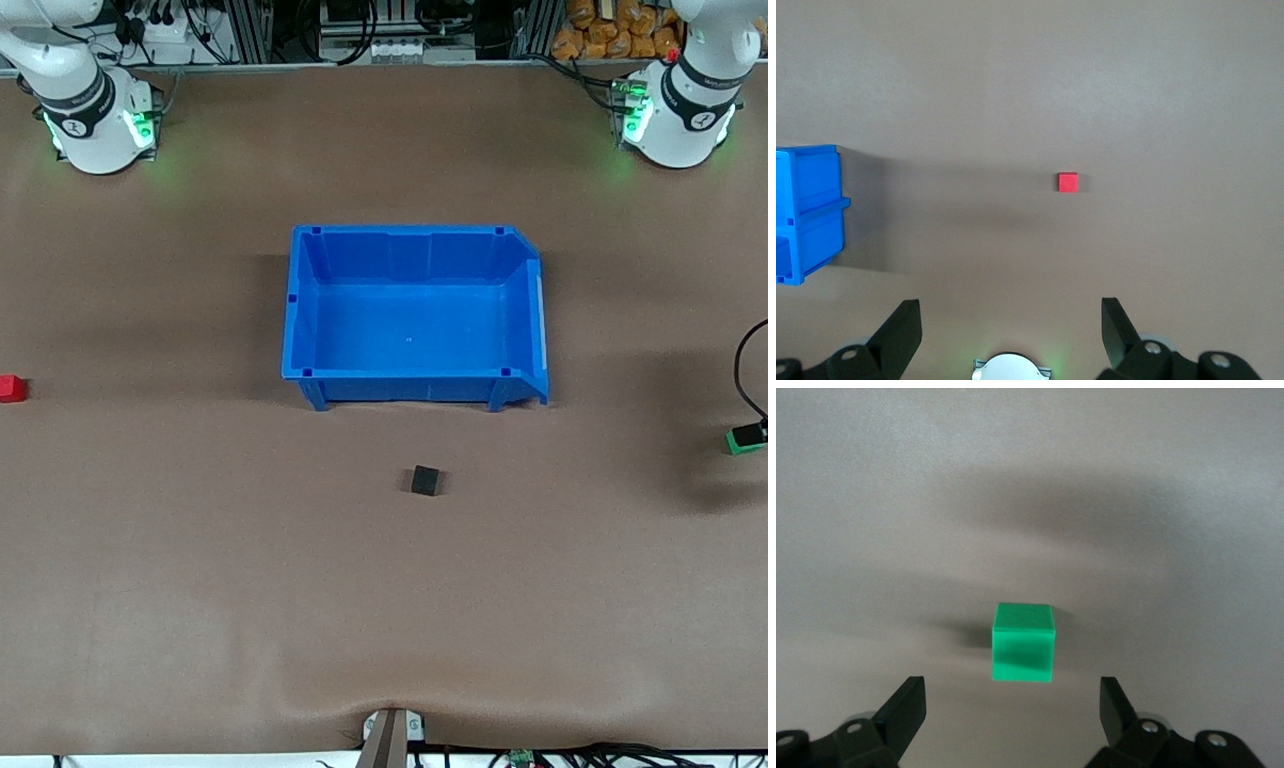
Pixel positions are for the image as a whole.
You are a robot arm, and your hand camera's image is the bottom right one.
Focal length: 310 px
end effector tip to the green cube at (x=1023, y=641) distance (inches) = 1.2
